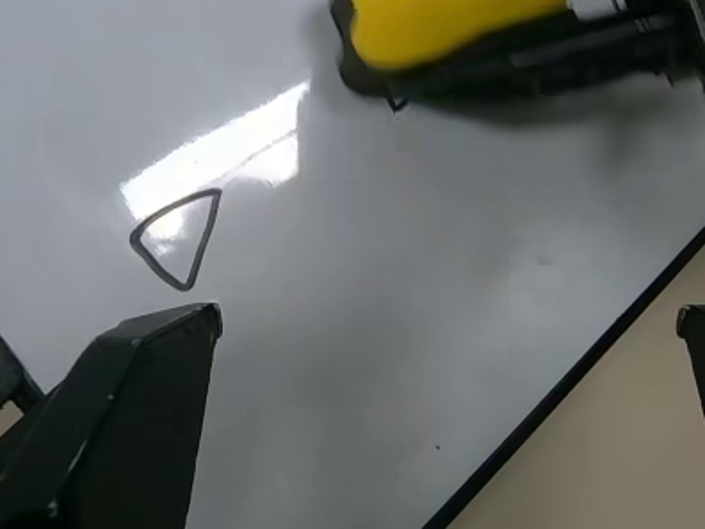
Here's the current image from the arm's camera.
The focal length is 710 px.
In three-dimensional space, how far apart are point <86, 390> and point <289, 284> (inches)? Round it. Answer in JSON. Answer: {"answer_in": 4}
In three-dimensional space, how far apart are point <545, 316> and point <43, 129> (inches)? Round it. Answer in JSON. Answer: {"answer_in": 5}
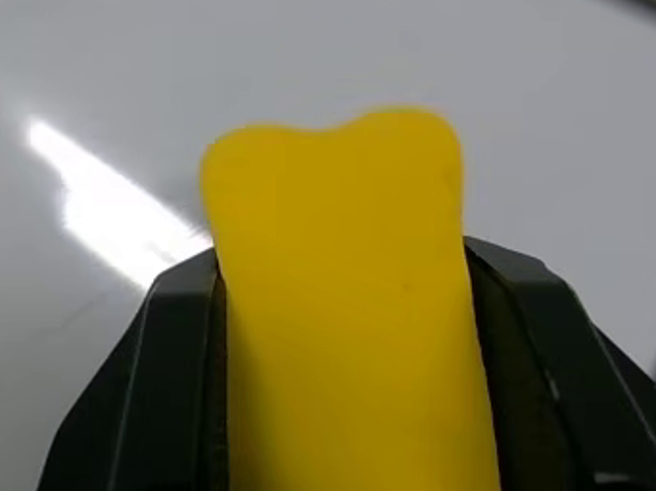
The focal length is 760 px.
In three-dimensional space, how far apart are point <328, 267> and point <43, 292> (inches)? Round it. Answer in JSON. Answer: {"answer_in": 2}
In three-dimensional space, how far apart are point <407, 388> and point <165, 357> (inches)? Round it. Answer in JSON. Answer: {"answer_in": 1}
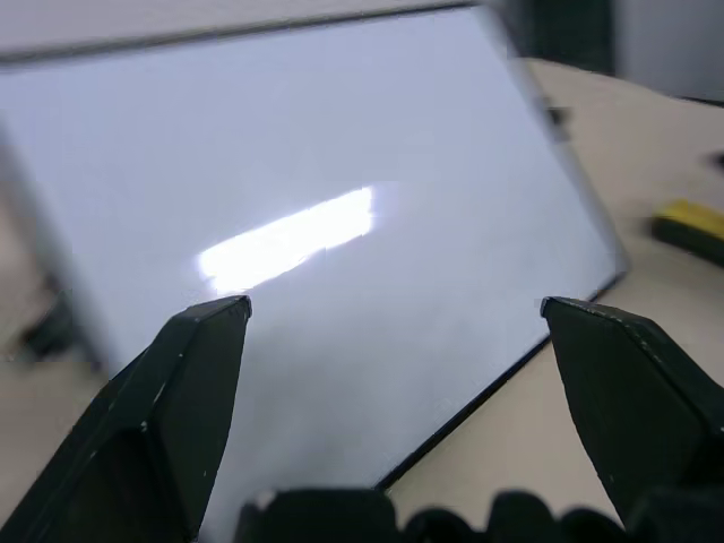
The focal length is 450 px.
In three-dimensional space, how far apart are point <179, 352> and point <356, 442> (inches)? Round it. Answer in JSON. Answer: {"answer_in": 5}
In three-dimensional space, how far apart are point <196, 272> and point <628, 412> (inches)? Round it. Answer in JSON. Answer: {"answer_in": 6}
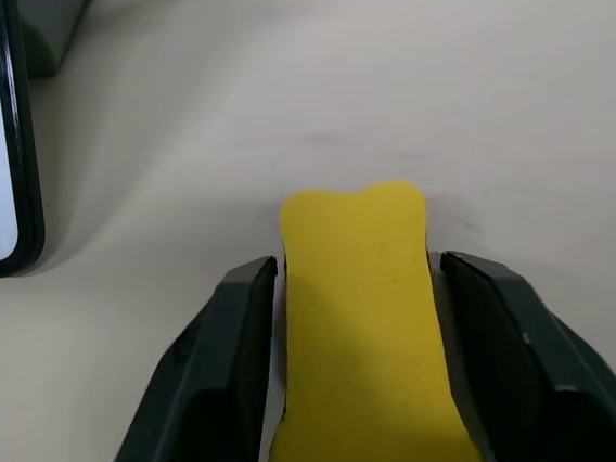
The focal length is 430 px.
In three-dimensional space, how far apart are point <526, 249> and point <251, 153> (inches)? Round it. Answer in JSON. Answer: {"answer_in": 3}
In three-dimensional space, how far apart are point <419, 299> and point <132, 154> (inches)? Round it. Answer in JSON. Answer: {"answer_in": 4}
